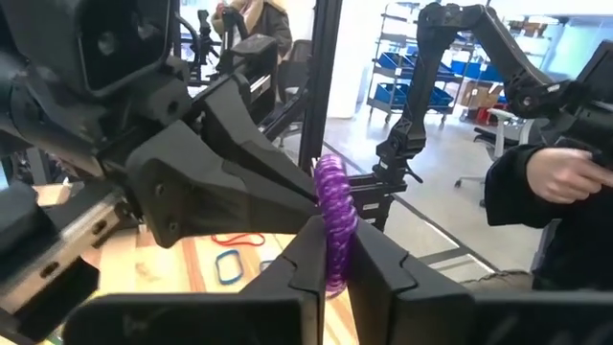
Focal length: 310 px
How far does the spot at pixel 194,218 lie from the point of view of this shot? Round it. roughly 6 in
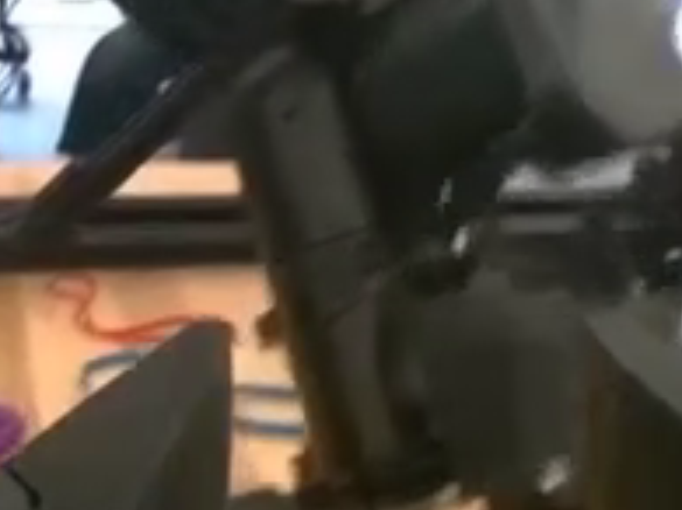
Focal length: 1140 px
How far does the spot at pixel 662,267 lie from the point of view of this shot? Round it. roughly 32 in
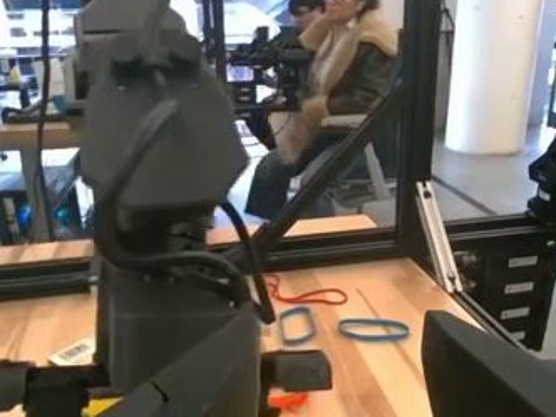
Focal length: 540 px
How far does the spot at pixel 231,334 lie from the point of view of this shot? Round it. roughly 4 in
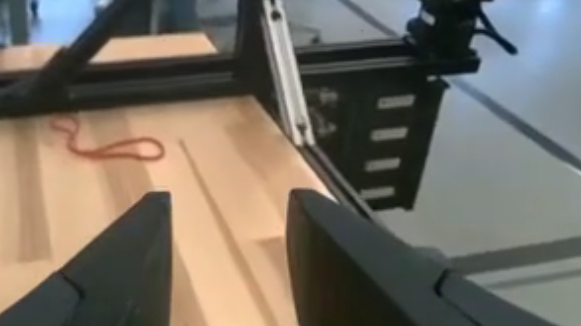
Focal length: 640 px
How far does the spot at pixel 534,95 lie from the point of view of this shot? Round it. roughly 112 in
